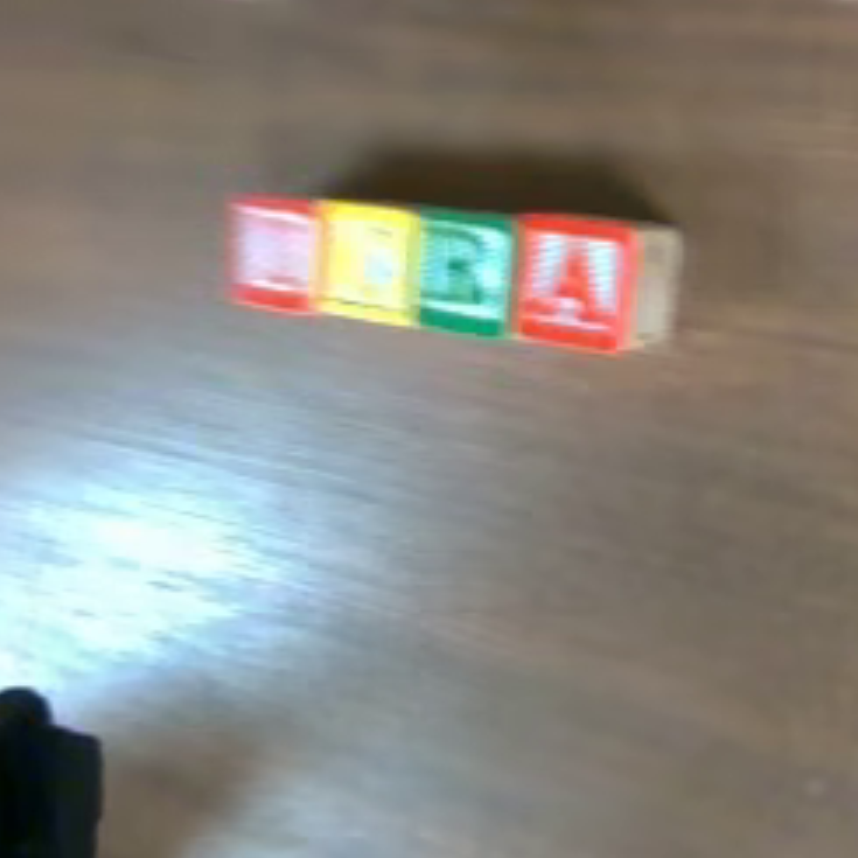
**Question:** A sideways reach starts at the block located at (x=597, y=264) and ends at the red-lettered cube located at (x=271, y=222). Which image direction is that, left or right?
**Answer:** Left.

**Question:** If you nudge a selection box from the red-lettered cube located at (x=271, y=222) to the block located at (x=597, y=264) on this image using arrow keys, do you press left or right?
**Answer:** Right.

